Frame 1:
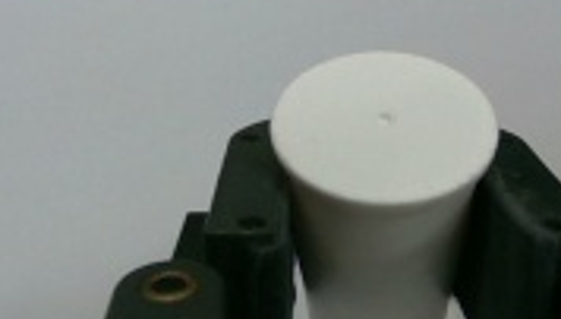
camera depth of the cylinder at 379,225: 8.1 cm
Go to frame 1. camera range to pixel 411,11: 40.1 cm
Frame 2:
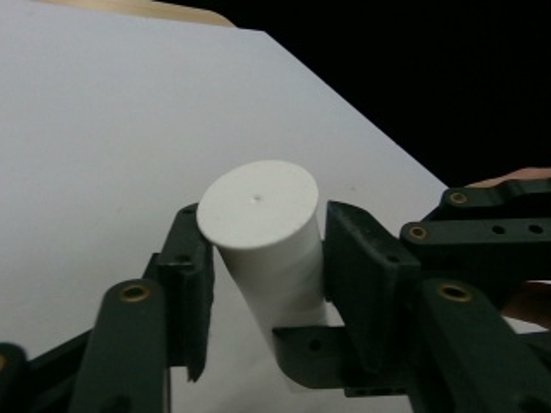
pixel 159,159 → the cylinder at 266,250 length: 18.8 cm
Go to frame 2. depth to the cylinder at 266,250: 8.0 cm
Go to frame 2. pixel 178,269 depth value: 7.3 cm
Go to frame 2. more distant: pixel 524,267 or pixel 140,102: Pixel 140,102
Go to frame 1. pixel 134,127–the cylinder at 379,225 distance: 22.7 cm
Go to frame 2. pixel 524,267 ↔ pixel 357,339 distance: 7.1 cm
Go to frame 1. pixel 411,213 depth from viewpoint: 7.9 cm
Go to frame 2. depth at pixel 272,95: 40.7 cm
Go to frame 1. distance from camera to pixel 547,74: 36.8 cm
